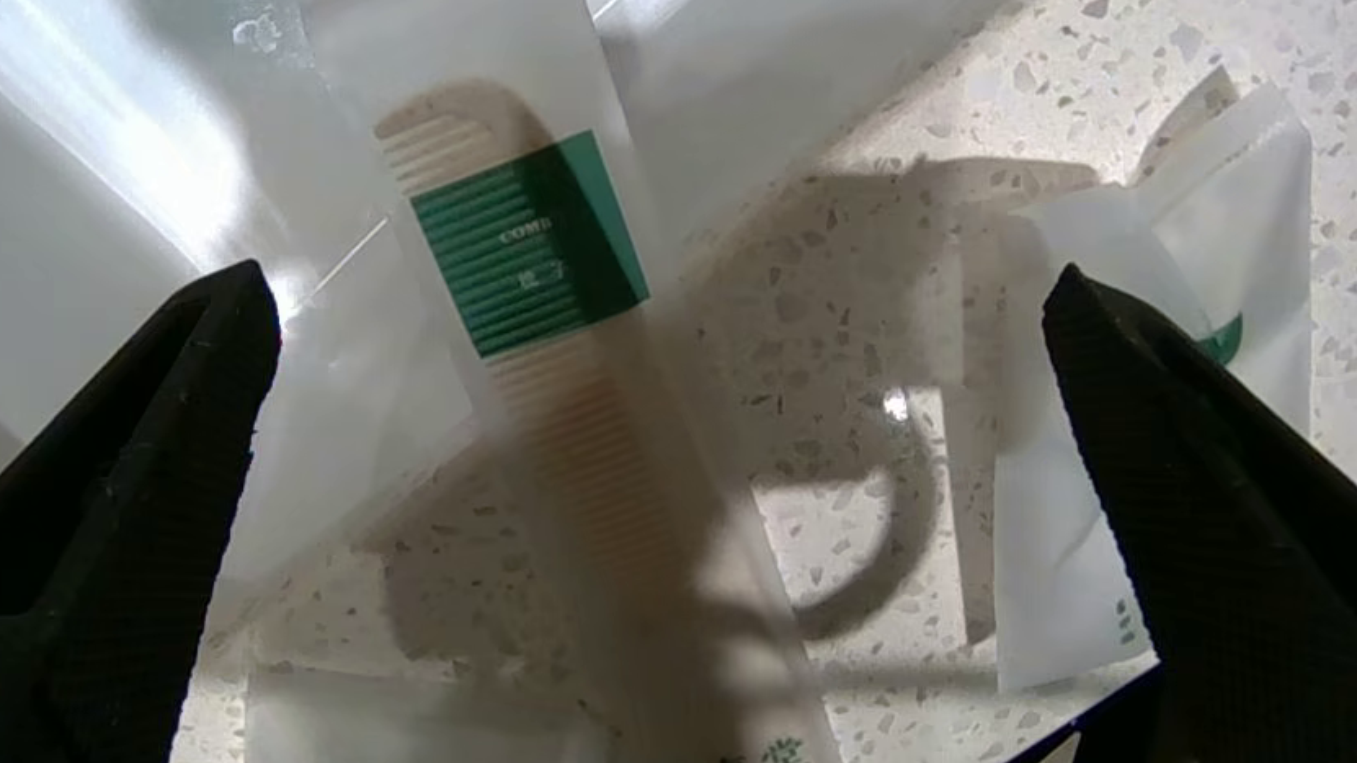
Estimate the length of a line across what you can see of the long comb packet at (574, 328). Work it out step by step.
Actual size ~ 3.6 cm
Edge pixels: (460, 367), (674, 295)
Size in the image = sqrt((674 - 460)**2 + (367 - 295)**2) = 226 px
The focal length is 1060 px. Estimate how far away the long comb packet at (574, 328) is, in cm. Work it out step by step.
Depth = focal length * actual size / size in the image = 1060 * 3.6 / 226 = 16.9 cm
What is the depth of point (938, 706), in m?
0.21
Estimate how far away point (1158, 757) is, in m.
0.33
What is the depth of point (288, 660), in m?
0.19
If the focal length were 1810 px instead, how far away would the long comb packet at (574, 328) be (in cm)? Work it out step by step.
Depth = focal length * actual size / size in the image = 1810 * 3.6 / 226 = 28.8 cm
